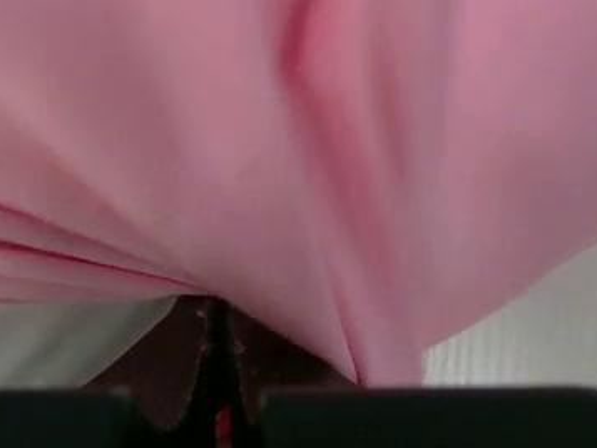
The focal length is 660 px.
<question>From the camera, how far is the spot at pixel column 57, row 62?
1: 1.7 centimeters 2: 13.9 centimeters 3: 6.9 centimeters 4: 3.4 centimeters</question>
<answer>2</answer>
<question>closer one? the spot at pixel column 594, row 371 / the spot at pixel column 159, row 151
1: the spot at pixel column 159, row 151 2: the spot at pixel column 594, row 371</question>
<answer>1</answer>
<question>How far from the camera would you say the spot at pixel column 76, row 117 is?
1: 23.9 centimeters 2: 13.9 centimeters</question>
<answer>2</answer>
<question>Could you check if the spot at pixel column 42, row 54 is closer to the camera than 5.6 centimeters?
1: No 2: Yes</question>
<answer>1</answer>
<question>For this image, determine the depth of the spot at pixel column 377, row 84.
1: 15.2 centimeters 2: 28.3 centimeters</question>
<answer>1</answer>
